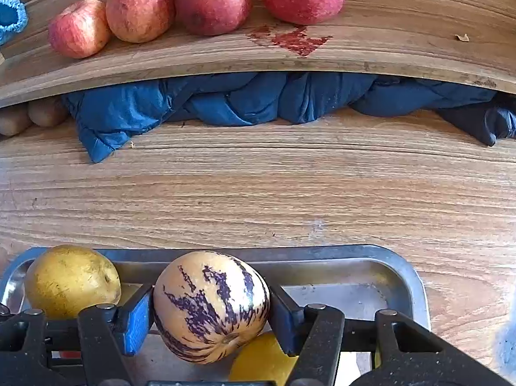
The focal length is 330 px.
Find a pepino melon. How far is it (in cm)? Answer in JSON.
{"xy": [210, 306], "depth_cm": 11.3}
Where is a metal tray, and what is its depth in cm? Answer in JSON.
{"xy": [408, 278], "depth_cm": 16.8}
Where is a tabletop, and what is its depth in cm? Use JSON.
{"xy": [251, 196], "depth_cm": 24.0}
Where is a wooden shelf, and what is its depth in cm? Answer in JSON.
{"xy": [405, 38], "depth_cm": 21.3}
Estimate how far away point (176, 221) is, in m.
0.24
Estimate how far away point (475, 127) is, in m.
0.22
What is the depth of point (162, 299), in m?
0.12
